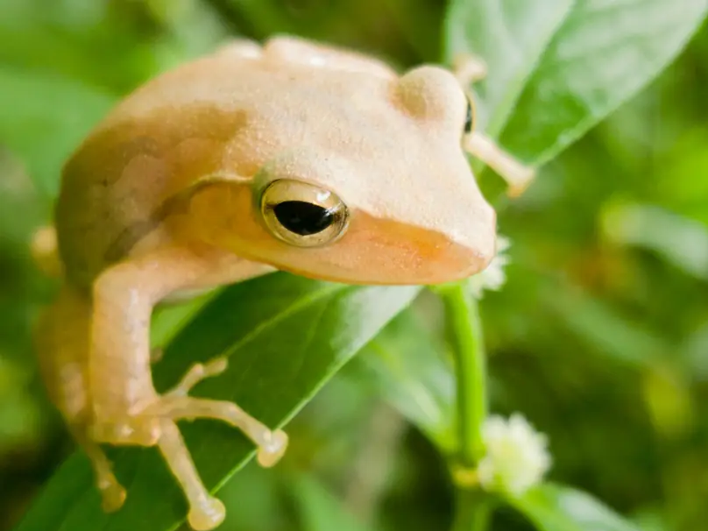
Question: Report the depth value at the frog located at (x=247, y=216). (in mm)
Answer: 65mm

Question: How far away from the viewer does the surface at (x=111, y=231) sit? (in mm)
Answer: 72mm

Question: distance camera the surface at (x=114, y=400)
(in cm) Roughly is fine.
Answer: 7cm

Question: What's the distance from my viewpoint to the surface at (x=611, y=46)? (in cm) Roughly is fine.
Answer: 7cm

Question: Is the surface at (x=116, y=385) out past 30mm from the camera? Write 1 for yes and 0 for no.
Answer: 1

